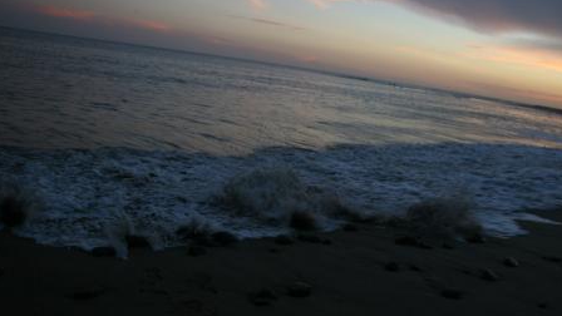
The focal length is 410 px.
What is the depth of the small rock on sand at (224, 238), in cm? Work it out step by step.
Edges: (212, 239), (238, 239)
Physical size ≈ 30.8 cm
Size in pixels = 238 − 212 = 26 px
Distance from the camera = focal length × physical size / size in pixels = 410 × 30.8 / 26 = 485.7 cm
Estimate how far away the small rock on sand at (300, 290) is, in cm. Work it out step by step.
Edges: (286, 289), (311, 290)
Physical size ≈ 22.8 cm
Size in pixels = √((311 − 286)² + (290 − 289)²) = 25 px
Distance from the camera = focal length × physical size / size in pixels = 410 × 22.8 / 25 = 373.9 cm
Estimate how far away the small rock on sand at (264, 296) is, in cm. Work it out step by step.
Edges: (249, 301), (275, 293)
Physical size ≈ 22.9 cm
Size in pixels = √((275 − 249)² + (301 − 293)²) = 27 px
Distance from the camera = focal length × physical size / size in pixels = 410 × 22.9 / 27 = 347.7 cm
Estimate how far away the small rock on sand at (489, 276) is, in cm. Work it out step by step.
Edges: (479, 273), (498, 277)
Physical size ≈ 21.8 cm
Size in pixels = √((498 − 479)² + (277 − 273)²) = 19 px
Distance from the camera = focal length × physical size / size in pixels = 410 × 21.8 / 19 = 470.4 cm
